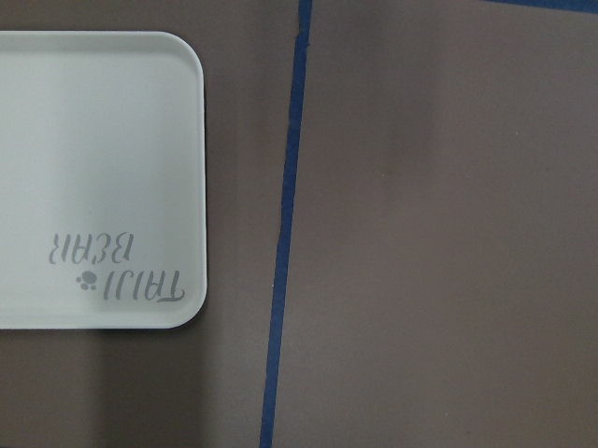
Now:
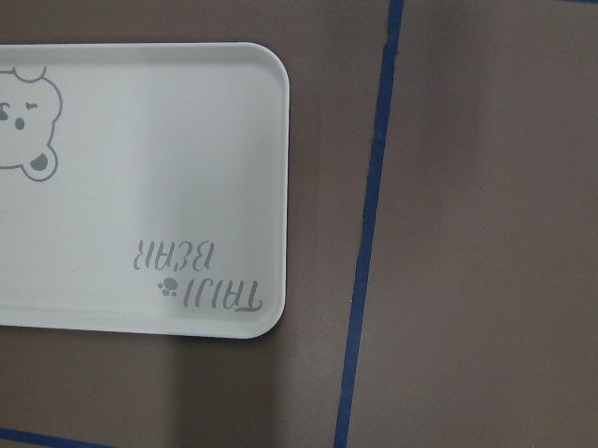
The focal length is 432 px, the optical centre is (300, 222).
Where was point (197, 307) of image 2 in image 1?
[118, 299]
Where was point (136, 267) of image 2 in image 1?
[52, 261]
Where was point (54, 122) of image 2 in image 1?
out of view
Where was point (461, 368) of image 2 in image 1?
[378, 345]
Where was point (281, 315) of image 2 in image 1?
[203, 304]
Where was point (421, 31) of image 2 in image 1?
[330, 23]
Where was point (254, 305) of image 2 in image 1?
[177, 295]
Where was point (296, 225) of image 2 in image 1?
[216, 213]
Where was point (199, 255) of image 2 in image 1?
[118, 247]
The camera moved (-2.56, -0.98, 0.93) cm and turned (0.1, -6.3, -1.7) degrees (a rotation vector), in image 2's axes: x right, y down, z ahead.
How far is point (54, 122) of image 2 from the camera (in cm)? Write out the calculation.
In image 1: out of view, so can't triangulate
Depth by eye: about 34.6 cm
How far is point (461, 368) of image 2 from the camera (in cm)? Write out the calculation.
In image 1: (378, 345)
Lens distortion: small
With the camera's turn undone = (378, 345) rotated by (-0.1, 6.3, 1.7) degrees = (424, 352)
Disparity in x = 424 - 461 = -37 px
Pixels from centre = 424 - 300 = 124 px
Depth = (focal length * move right - pixels from centre * move ahead) / disparity = (432 * (-2.56) - 124 * 0.93) / (-37) = (-1105.92 - 115.32) / (-37) = -1221.24 / (-37) = 33.0 cm
